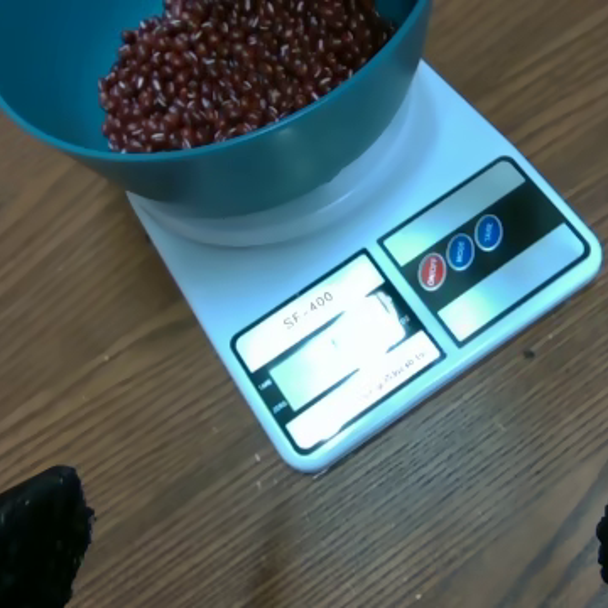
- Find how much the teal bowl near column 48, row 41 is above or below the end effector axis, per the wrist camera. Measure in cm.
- up: 7.1 cm
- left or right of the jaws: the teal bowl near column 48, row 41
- left
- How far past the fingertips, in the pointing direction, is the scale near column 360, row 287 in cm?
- ~13.3 cm
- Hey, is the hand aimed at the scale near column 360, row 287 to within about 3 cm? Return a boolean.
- true
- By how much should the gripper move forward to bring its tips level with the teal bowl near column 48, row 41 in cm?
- ~17.3 cm
